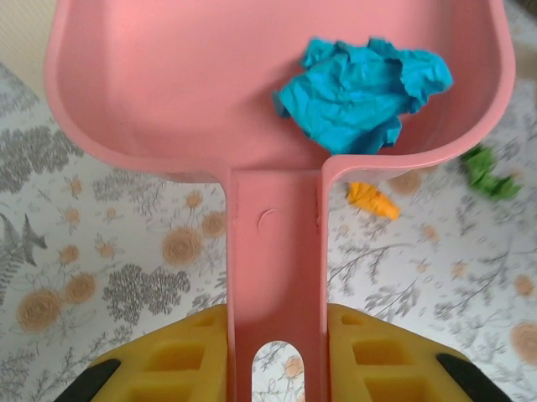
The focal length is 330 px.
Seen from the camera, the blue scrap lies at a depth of 10.6 centimeters.
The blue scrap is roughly 4.1 centimeters across.
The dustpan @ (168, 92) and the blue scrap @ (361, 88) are 6.9 centimeters apart.
